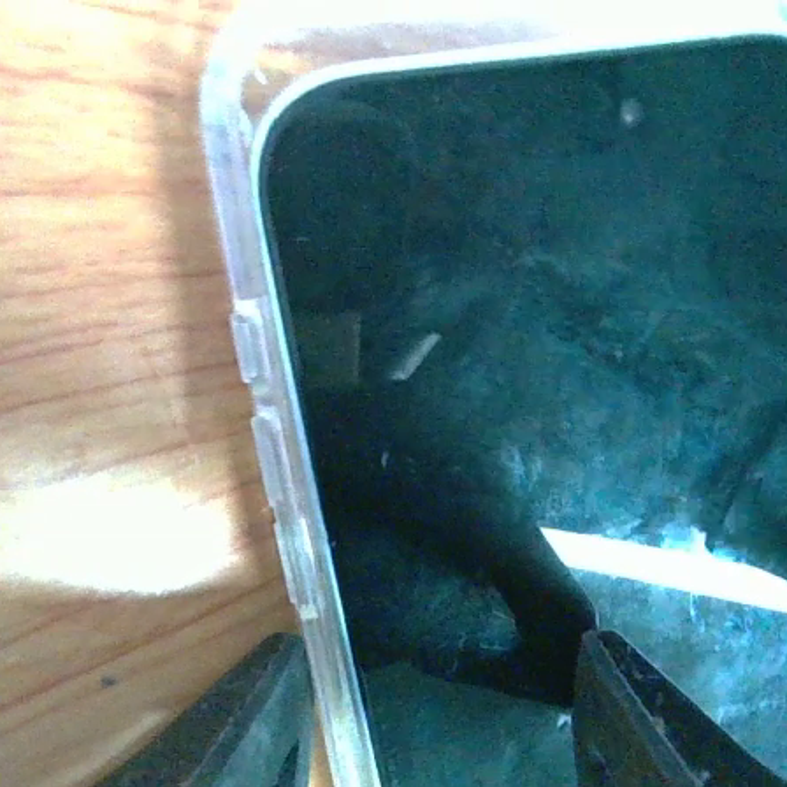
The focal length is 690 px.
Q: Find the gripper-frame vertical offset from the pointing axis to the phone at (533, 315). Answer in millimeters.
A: up: 44 mm
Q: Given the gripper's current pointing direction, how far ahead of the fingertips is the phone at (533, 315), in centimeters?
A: approx. 2.6 cm
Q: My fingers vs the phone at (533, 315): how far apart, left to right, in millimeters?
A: right: 13 mm
